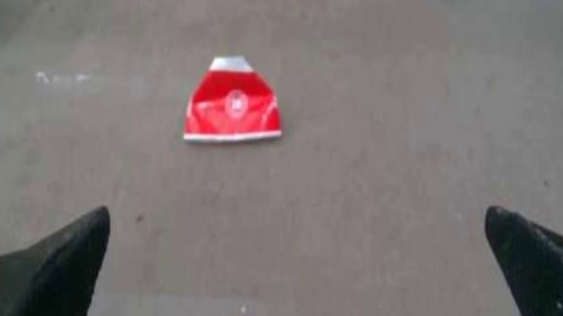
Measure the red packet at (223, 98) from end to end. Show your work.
True span: about 14.4 cm
Edges: (191, 100), (275, 97)
Span in pixels = sqrt((275 - 191)^2 + (100 - 97)^2) = 84 px
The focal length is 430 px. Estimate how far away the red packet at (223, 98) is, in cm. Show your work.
Distance = focal length * true span / span in pixels = 430 * 14.4 / 84 = 73.7 cm
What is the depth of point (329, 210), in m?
0.612
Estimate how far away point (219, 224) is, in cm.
61.1
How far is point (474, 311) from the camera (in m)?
0.506
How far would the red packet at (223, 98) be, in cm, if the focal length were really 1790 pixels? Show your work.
Distance = focal length * true span / span in pixels = 1790 * 14.4 / 84 = 306.9 cm
